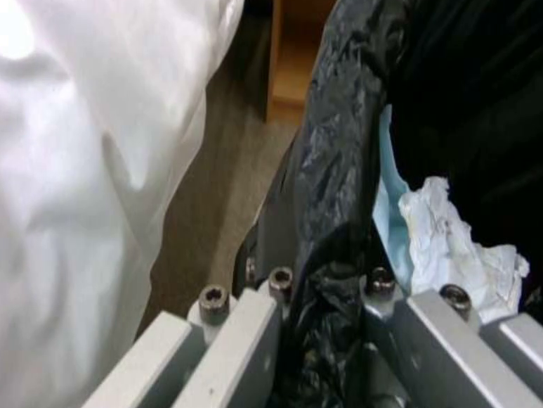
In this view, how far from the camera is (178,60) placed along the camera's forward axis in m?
0.21

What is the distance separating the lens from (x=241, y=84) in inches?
35.75

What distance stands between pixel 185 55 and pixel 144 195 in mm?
77

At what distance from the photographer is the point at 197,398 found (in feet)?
0.22

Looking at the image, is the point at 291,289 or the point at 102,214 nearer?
the point at 291,289

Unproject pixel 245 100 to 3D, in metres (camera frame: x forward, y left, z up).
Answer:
(0.879, 0.065, 0.199)

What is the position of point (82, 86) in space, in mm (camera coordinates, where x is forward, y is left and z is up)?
(138, 76, 36)

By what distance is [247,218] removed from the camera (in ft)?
2.33

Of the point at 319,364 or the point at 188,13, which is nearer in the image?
the point at 319,364

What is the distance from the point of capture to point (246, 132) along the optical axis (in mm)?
823

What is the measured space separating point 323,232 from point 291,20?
956 millimetres

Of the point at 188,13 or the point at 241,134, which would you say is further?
the point at 241,134

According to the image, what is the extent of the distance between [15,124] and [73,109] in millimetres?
23

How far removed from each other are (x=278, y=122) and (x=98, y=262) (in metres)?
0.71

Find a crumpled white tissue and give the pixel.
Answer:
(465, 255)

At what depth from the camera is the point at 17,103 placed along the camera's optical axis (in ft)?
0.37

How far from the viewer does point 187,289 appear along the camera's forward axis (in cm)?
62.0

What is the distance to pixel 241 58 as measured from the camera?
3.157 feet
